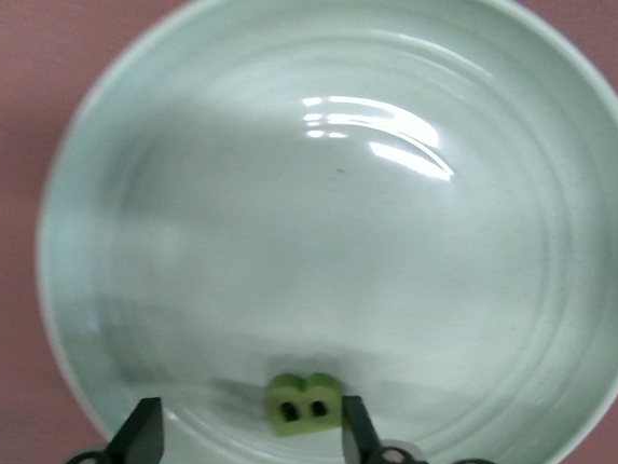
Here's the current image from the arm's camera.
**How far from the tips of my gripper is the plate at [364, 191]? [meters]**
0.095 m

